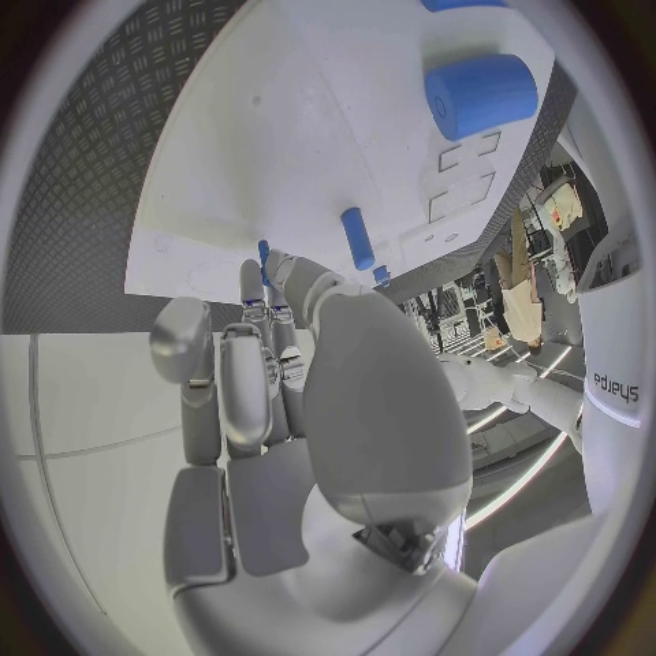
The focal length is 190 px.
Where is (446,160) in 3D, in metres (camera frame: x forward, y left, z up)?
(0.097, -0.093, 0.100)

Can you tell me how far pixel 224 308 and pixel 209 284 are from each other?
2.83 inches

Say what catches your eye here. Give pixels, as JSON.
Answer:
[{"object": "small blue peg", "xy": [264, 254]}]

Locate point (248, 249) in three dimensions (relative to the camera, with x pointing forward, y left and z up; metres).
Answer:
(0.160, 0.070, 0.059)

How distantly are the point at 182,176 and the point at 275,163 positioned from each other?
5.7cm

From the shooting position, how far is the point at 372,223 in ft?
0.58

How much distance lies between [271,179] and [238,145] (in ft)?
0.10

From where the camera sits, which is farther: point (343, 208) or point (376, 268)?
point (376, 268)

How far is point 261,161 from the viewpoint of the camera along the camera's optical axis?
9.0 centimetres

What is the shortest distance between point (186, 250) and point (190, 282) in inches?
1.98

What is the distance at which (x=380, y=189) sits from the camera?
0.14 m

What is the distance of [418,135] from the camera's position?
9.0cm

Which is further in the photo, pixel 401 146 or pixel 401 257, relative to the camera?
pixel 401 257

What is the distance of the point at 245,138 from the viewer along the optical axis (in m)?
0.07

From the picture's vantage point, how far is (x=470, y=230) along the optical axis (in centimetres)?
23.1

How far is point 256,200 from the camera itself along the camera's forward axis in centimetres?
11.4

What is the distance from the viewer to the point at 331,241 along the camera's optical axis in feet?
0.62
